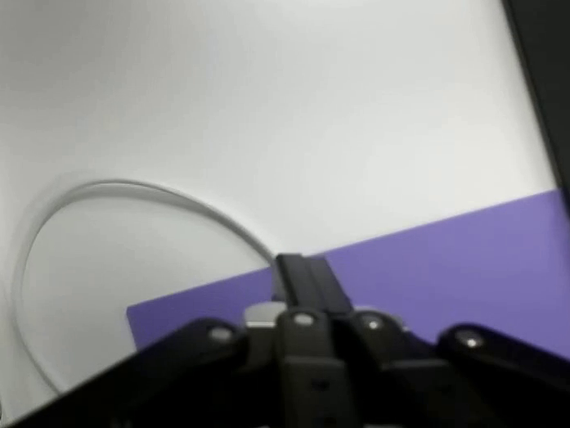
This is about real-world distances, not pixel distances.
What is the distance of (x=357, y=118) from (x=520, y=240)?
0.13 metres

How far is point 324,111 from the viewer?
0.40 m

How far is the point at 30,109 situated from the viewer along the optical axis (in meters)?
0.39

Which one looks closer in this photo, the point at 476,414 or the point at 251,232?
the point at 476,414

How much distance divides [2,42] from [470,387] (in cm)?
39.1

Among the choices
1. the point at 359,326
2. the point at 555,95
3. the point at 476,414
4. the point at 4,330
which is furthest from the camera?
the point at 555,95

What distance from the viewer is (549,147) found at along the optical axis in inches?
16.14

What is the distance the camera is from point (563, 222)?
1.347ft

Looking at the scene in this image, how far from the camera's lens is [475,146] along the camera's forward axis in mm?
408

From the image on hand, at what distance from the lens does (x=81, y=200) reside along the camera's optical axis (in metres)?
0.39

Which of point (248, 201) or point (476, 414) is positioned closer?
point (476, 414)

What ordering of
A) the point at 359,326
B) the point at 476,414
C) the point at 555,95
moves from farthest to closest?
1. the point at 555,95
2. the point at 359,326
3. the point at 476,414

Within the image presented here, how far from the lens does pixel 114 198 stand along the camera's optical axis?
39.5 cm

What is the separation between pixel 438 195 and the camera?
40.6cm

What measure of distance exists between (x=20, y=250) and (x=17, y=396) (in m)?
0.10

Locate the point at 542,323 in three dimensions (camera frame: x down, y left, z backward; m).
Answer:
(0.071, -0.162, -0.411)

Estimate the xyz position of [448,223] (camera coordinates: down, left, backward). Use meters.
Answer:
(0.006, -0.103, -0.407)

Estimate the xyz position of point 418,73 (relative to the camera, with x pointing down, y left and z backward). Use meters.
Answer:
(-0.090, -0.084, -0.405)

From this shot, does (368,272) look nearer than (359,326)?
No

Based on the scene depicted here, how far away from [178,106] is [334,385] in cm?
32.3

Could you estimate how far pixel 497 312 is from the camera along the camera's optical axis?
0.41 m

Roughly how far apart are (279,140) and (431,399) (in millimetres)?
313

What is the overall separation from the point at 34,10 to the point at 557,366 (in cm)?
38.7
